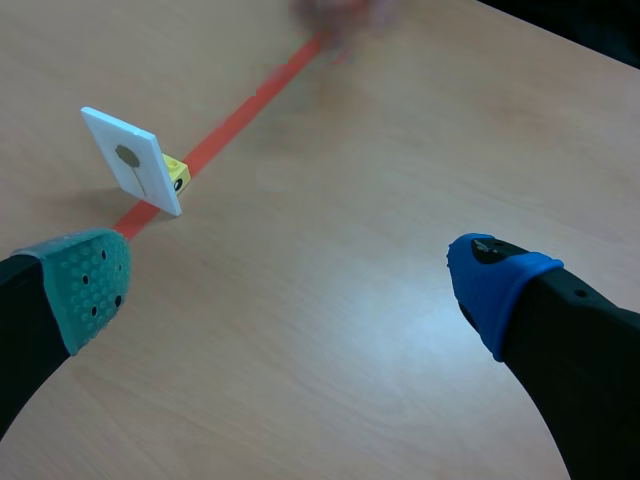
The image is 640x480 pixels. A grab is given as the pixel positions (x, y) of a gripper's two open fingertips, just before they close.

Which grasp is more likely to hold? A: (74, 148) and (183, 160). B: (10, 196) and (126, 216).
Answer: A

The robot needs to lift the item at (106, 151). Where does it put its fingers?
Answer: [[82, 129], [177, 179]]

